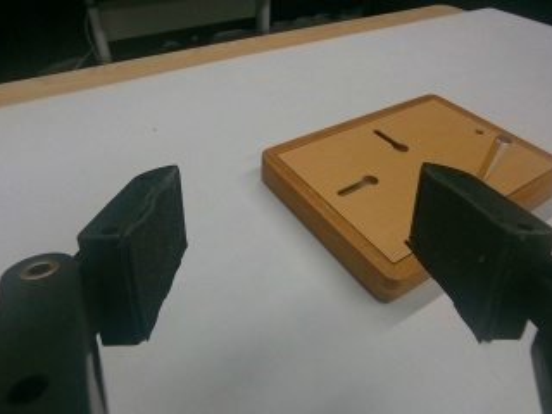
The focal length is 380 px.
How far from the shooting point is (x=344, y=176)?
0.241 metres

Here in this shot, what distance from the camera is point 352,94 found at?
0.371 metres

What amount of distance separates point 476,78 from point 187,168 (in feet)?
1.131

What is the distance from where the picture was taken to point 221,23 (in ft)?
6.343

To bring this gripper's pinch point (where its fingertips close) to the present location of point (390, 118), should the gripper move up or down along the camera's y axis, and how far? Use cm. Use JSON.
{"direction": "up", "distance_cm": 6.7}

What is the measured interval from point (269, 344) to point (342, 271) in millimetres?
60

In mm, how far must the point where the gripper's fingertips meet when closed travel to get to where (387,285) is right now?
104

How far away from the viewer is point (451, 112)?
0.313 m

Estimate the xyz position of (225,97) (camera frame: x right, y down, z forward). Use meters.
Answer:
(-0.048, -0.102, 0.350)

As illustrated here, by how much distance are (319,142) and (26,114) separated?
0.245 metres

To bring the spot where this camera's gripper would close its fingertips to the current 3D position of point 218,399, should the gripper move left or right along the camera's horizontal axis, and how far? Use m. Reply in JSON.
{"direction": "left", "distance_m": 0.029}

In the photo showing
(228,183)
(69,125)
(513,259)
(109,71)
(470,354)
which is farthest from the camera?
(109,71)

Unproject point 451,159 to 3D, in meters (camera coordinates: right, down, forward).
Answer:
(0.123, -0.033, 0.262)

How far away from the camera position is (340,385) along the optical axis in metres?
0.163

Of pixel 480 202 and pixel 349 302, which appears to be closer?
pixel 480 202

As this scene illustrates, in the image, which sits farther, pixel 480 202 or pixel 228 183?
pixel 228 183

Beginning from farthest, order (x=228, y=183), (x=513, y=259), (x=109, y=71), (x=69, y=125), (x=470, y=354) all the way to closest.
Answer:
(x=109, y=71) > (x=69, y=125) > (x=228, y=183) > (x=470, y=354) > (x=513, y=259)

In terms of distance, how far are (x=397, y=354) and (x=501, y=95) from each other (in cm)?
33.3

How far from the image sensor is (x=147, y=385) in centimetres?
15.8

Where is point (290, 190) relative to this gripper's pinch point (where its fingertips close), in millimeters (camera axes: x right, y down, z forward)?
(4, -6, 128)

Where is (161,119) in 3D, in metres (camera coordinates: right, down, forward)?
(-0.096, -0.073, 0.314)

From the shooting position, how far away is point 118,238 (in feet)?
0.234

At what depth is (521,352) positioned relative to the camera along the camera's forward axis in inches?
7.05

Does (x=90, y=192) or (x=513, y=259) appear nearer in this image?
(x=513, y=259)

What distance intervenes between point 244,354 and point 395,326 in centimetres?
7.6

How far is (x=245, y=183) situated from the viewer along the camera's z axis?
25.9 cm
